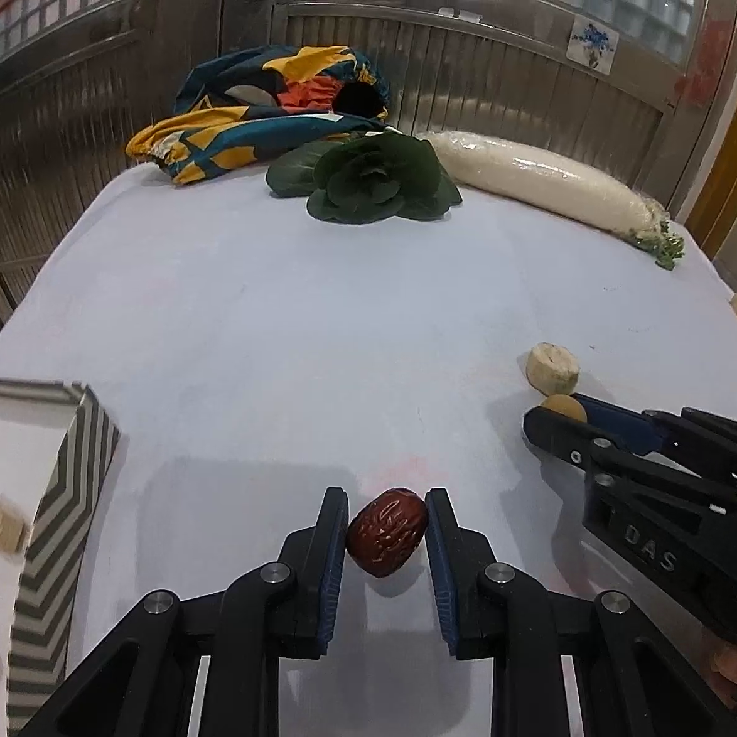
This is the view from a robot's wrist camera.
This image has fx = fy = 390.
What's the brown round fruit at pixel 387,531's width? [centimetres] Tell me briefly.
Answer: Close to 1.9cm.
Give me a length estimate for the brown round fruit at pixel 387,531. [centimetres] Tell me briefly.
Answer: Approximately 2.7cm.
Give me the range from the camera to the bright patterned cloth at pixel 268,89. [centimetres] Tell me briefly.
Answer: 34.7cm from the camera.
